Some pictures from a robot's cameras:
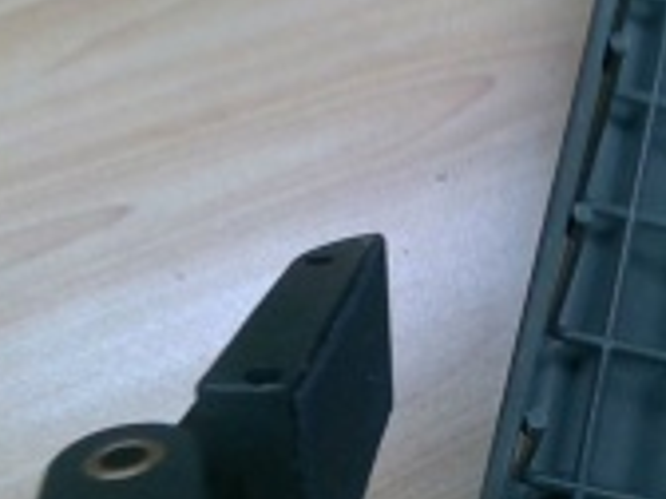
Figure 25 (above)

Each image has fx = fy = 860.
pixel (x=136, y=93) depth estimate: 24 cm.
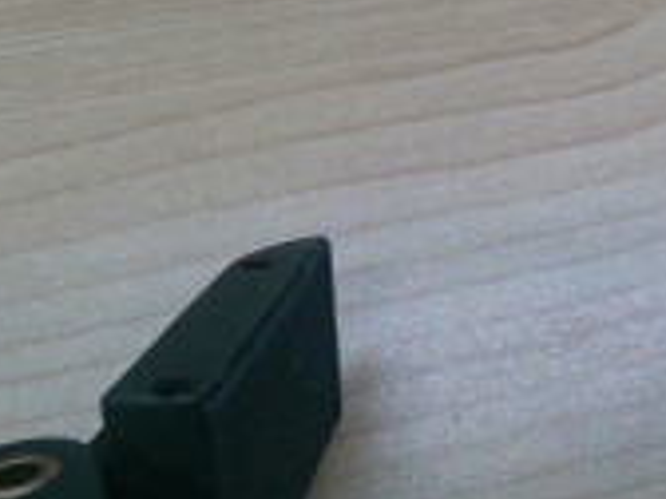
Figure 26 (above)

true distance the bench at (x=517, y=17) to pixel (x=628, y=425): 7 cm.
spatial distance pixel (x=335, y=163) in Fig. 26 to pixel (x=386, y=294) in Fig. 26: 2 cm.
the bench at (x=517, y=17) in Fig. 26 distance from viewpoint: 14 cm.
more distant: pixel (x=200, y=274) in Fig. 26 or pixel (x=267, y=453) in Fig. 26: Pixel (x=200, y=274) in Fig. 26.
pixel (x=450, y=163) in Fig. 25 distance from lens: 22 cm.
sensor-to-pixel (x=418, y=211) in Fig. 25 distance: 22 cm.
